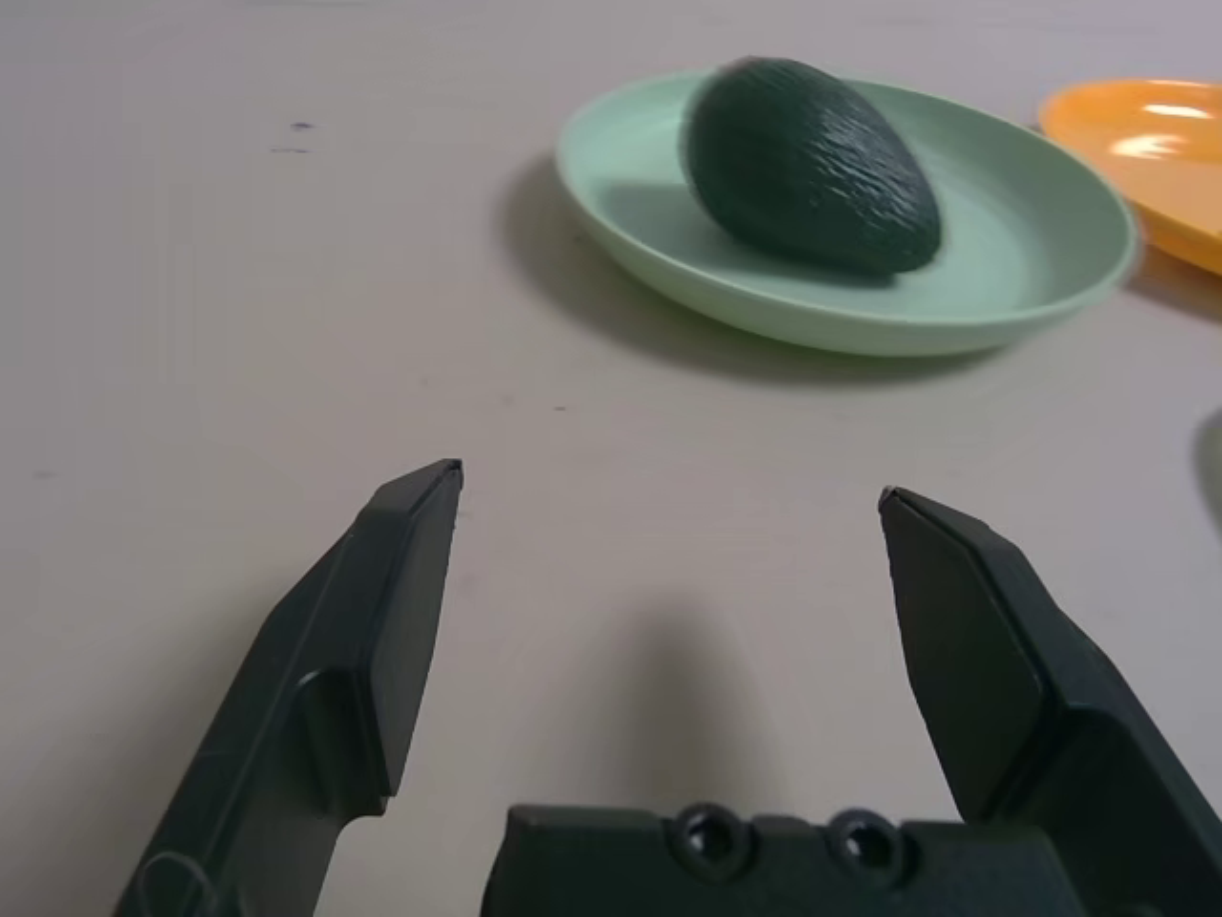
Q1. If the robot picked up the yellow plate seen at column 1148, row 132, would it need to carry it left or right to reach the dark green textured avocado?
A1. left

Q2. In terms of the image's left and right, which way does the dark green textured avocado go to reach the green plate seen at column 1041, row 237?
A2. right

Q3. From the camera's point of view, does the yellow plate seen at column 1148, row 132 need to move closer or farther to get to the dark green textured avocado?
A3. closer

